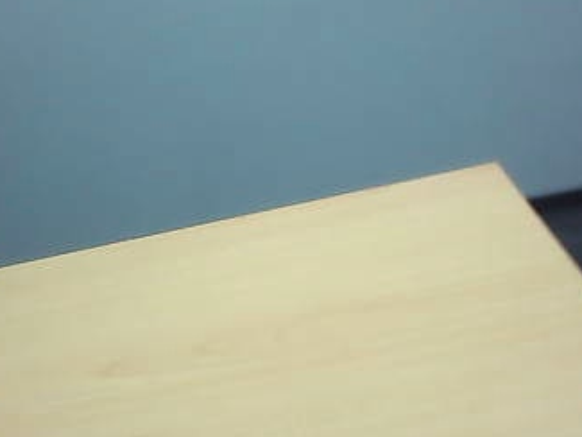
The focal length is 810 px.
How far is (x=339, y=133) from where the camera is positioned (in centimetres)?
177.6

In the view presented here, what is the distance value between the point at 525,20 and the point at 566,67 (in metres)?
0.162

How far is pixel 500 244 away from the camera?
2.094ft

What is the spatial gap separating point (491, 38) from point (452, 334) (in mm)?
1337

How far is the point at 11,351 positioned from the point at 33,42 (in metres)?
1.069

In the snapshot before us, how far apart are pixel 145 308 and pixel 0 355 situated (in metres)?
0.116

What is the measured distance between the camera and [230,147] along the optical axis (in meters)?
1.742

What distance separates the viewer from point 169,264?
709mm

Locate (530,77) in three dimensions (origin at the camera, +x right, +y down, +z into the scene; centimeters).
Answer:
(53.7, -31.5, 183.5)

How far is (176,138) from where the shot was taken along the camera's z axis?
67.38 inches

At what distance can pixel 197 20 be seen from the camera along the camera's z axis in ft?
5.240

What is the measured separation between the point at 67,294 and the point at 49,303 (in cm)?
1.6

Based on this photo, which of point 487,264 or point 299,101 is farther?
point 299,101

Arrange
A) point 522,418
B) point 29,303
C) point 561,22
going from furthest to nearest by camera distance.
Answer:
point 561,22, point 29,303, point 522,418

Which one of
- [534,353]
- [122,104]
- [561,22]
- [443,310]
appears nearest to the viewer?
[534,353]

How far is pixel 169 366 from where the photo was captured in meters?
0.579

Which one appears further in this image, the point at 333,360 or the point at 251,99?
the point at 251,99

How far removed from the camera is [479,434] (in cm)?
47.1

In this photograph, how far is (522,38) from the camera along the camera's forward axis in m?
1.782

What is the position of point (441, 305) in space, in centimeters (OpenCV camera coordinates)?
(10.7, 6.2, 58.4)

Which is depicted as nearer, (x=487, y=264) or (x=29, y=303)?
(x=487, y=264)

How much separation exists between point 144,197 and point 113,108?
21.4 centimetres

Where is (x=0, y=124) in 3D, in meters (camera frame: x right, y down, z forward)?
(-0.587, -0.190, 1.635)
